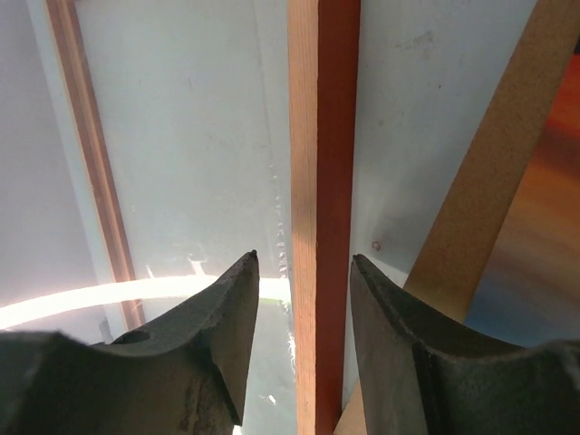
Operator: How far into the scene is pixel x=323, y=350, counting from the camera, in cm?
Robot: 16.7cm
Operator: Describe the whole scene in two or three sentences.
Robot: Two dark gripper fingers reach up from the bottom of the view, on either side of a long reddish-brown bar with a lighter face. Pale, flat surfaces lie on both sides of the bar, with a thinner brown strip on the left. On the right, a slanted brown edge borders a panel with orange and bluish-grey colours.
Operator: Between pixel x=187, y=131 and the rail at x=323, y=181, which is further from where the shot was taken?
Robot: pixel x=187, y=131
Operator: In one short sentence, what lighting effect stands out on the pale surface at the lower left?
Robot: A bright, curved streak of light runs across it.
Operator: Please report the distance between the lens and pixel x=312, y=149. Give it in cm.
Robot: 13.0cm
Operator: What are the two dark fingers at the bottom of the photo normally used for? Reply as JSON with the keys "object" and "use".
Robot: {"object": "gripper fingers", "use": "grasping and holding objects"}
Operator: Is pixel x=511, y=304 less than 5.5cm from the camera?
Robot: no
